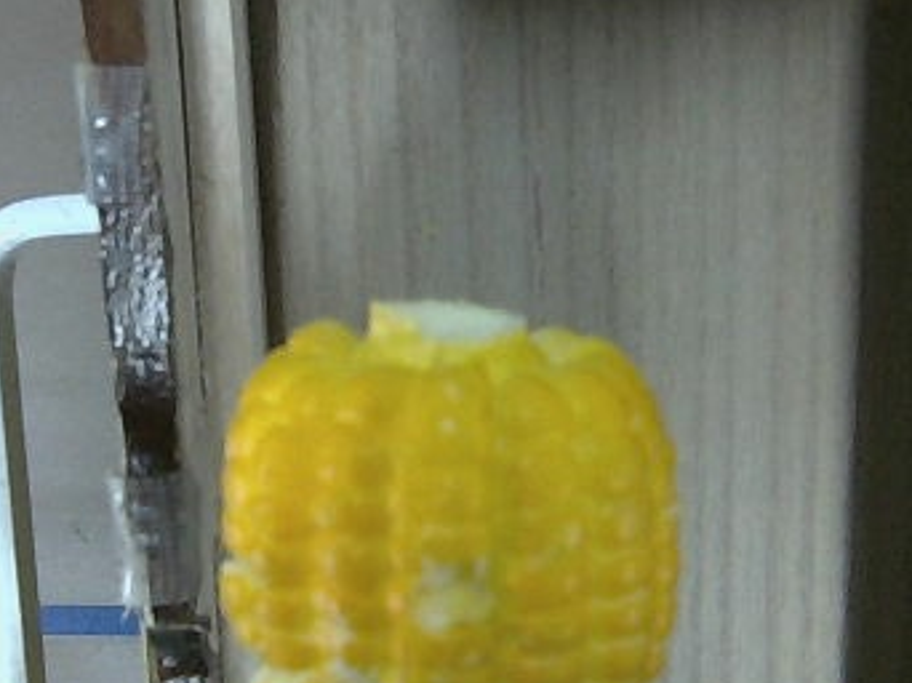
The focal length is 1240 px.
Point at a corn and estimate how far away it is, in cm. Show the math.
Pixel: (452, 566)
Opposite edges: (230, 618), (670, 618)
Apparent size = 670 - 230 = 440 px
Physical size ≈ 4.3 cm
Depth = focal length * physical size / apparent size = 1240 * 4.3 / 440 = 12.1 cm
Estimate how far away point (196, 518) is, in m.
0.19
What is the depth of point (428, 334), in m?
0.13
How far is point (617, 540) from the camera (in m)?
0.12
